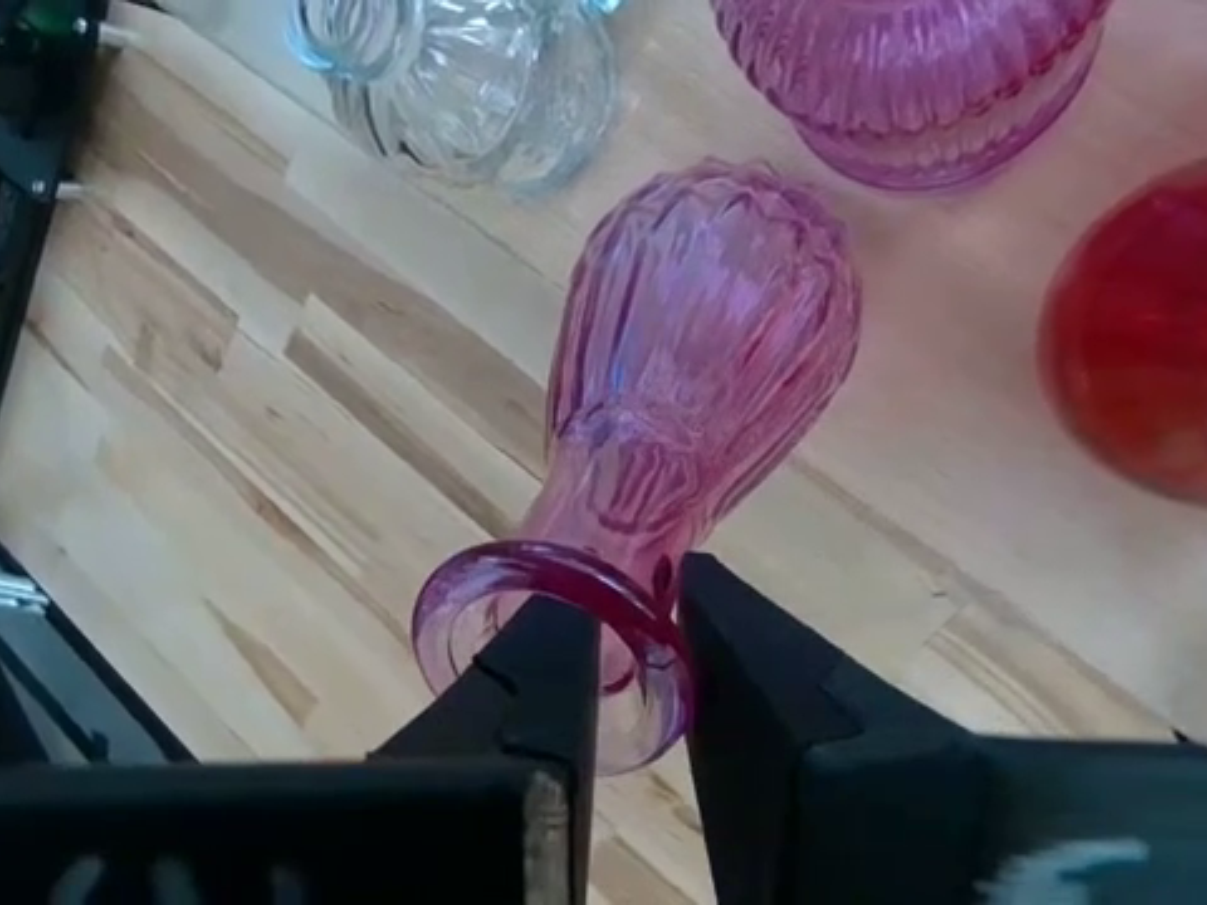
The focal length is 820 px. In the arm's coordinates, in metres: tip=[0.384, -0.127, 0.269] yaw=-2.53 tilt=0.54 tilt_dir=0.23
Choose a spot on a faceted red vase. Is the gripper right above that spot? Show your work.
Faceted red vase: at (1193, 328)
Spot straight below the gripper: (828, 452)
Offset right in the picture ~ 0.068 m
Offset up in the picture ~ 0.034 m
Picture right, in the arm's axes = (cos(yaw), sin(yaw)) = (cos(-2.53), sin(-2.53)) = (-0.819, -0.574)
Picture up, in the arm's axes = (-sin(yaw), cos(yaw)) = (0.574, -0.819)
Move = offset right * picture right + offset up * picture up = 0.068 * (-0.819, -0.574) + 0.034 * (0.574, -0.819) = (-0.036, -0.067) m
New position = tip + move = (0.384, -0.127) + (-0.036, -0.067) = (0.348, -0.194) m
Length of the move = sqrt((-0.036)**2 + (-0.067)**2) = 0.076 m
Lined up (within 0.02 m)? 0.076 >= 0.02, so no
